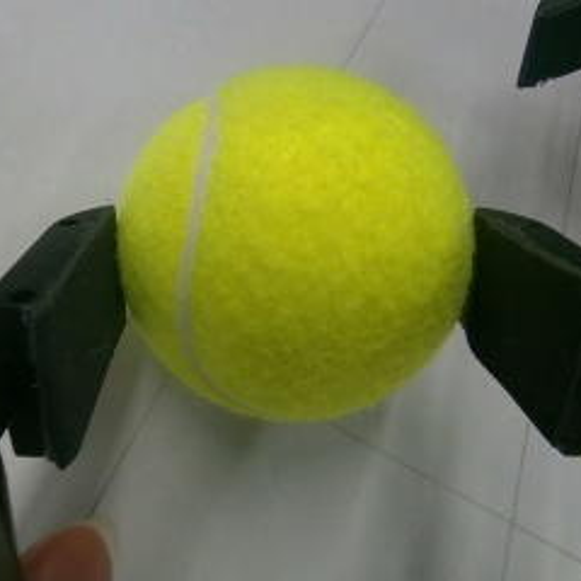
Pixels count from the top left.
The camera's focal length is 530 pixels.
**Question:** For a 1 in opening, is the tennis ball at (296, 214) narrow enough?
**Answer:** no

